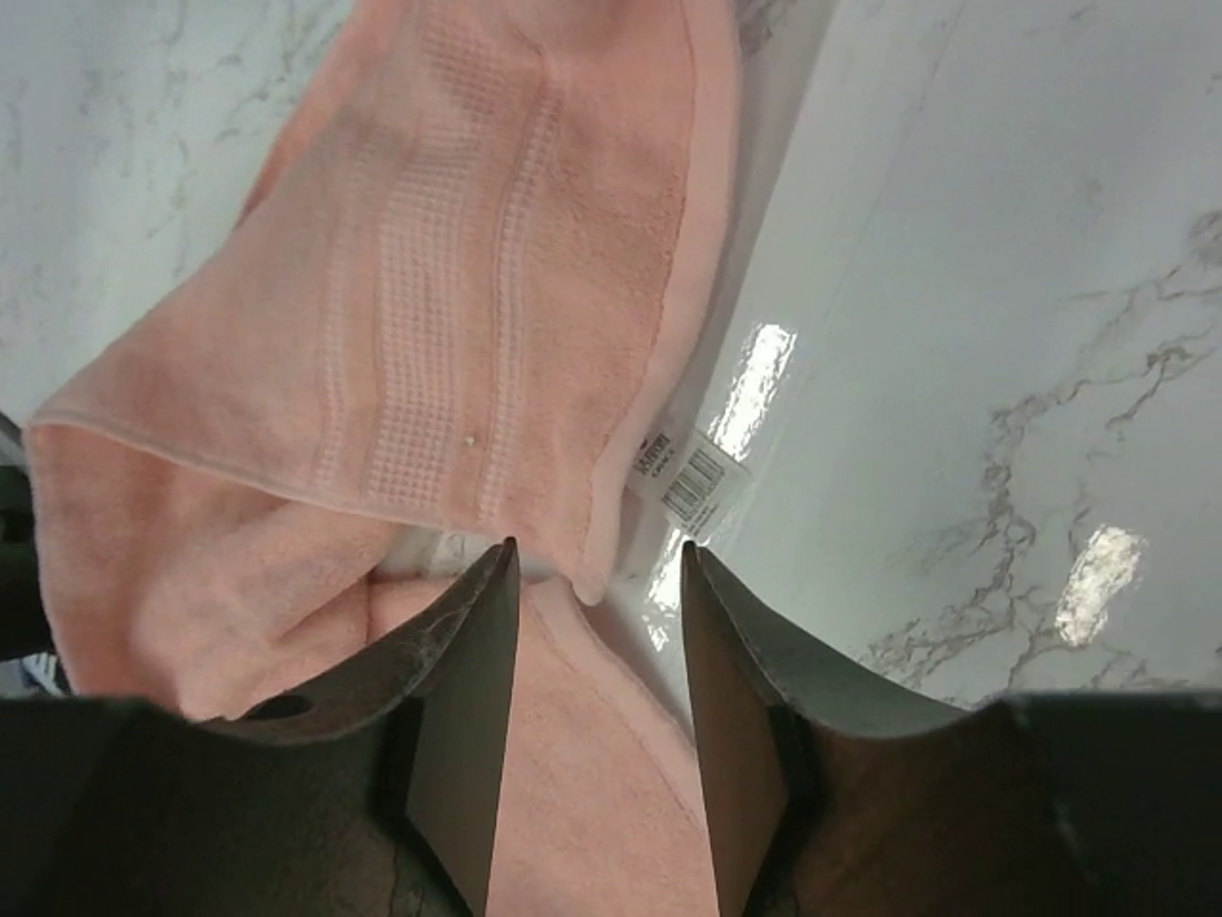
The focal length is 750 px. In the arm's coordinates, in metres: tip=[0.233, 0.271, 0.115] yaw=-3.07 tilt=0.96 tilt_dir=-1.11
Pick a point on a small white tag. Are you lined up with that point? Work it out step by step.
Small white tag: pixel (680, 472)
Where the gripper would land if lowered vertically: (753, 522)
Error right in the picture ≈ -0.025 m
Error up in the picture ≈ 0.016 m
Picture right, in the arm's axes = (cos(yaw), sin(yaw)) = (cos(-3.07), sin(-3.07)) = (-0.997, -0.072)
Picture up, in the arm's axes = (-sin(yaw), cos(yaw)) = (0.072, -0.997)
Move = error right × picture right + error up × picture up = -0.025 × (-0.997, -0.072) + 0.016 × (0.072, -0.997) = (0.026, -0.014) m
New position = tip + move = (0.233, 0.271) + (0.026, -0.014) = (0.259, 0.257) m
Distance to move = √(0.026² + (-0.014)²) = 0.030 m
Lined up (within 0.02 m)? 0.030 ≥ 0.02, so no
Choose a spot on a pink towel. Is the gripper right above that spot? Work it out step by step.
Pink towel: pixel (440, 329)
Where the gripper would land if lowered vertically: (753, 522)
Error right in the picture ≈ -0.103 m
Error up in the picture ≈ 0.066 m
Picture right, in the arm's axes = (cos(yaw), sin(yaw)) = (cos(-3.07), sin(-3.07)) = (-0.997, -0.072)
Picture up, in the arm's axes = (-sin(yaw), cos(yaw)) = (0.072, -0.997)
Move = error right × picture right + error up × picture up = -0.103 × (-0.997, -0.072) + 0.066 × (0.072, -0.997) = (0.107, -0.058) m
New position = tip + move = (0.233, 0.271) + (0.107, -0.058) = (0.340, 0.213) m
Distance to move = √(0.107² + (-0.058)²) = 0.122 m
Lined up (within 0.02 m)? 0.122 ≥ 0.02, so no
